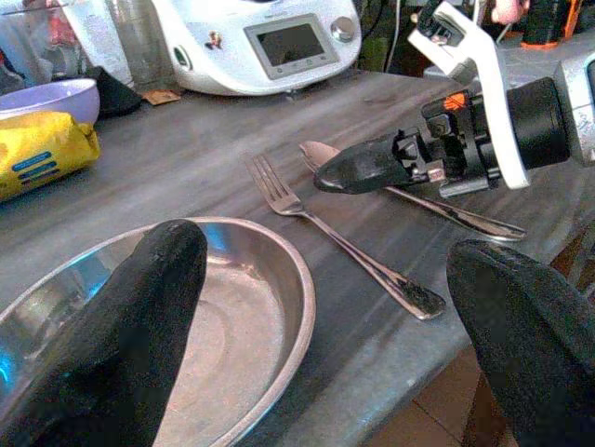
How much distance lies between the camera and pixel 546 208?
0.243 metres

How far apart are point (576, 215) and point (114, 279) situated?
0.882ft

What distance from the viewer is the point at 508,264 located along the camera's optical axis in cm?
7.8

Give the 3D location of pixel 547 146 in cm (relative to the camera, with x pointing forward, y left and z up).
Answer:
(18.0, -11.9, 3.7)

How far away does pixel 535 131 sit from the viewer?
0.179 metres

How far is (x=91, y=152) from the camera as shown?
1.205 feet

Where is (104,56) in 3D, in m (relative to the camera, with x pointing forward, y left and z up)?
(0.542, 0.283, 0.241)

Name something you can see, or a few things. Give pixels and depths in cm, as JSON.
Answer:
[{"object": "plate", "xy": [234, 326], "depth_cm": 19.4}]

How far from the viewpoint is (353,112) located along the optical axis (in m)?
0.441

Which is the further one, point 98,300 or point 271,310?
point 271,310

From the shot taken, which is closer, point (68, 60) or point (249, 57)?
point (249, 57)

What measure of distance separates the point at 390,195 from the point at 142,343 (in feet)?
0.787

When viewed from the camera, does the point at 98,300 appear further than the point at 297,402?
No

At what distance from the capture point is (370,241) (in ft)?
0.786

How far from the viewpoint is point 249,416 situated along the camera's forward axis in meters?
0.126

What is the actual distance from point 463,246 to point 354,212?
0.176 metres

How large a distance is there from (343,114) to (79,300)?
337mm

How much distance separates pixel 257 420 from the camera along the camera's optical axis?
126mm
